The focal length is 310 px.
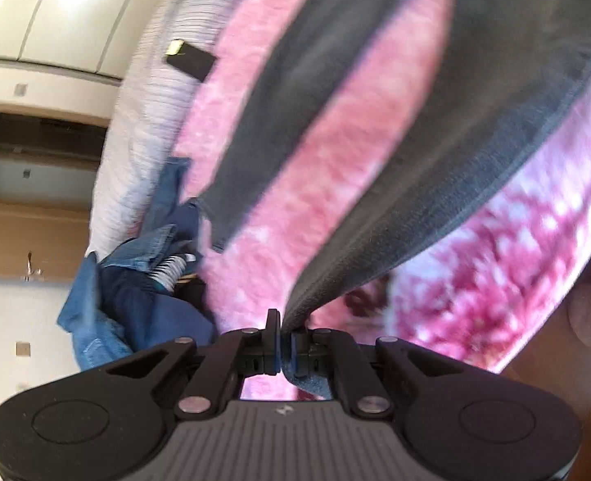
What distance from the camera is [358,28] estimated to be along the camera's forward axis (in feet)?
1.073

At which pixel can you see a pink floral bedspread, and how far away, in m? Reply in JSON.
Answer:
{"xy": [332, 178], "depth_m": 0.346}

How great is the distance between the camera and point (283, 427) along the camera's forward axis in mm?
54

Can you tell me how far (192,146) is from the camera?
0.651 meters

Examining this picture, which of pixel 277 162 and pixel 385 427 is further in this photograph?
pixel 277 162

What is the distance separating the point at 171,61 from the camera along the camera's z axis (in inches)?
25.16

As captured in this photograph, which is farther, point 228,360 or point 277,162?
point 277,162

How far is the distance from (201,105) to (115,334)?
0.541 m

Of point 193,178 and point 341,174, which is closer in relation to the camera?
point 341,174

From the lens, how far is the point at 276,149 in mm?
426

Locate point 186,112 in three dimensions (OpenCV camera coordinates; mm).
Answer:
(-279, -334, 700)

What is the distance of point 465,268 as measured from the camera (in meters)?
0.218

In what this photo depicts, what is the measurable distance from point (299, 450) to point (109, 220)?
906mm

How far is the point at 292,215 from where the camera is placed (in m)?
0.389

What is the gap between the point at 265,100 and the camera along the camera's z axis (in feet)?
1.493

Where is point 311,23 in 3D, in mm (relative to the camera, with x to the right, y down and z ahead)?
(27, -346, 393)

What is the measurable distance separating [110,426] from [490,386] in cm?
9.0

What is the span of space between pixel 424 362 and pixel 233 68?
2.118ft
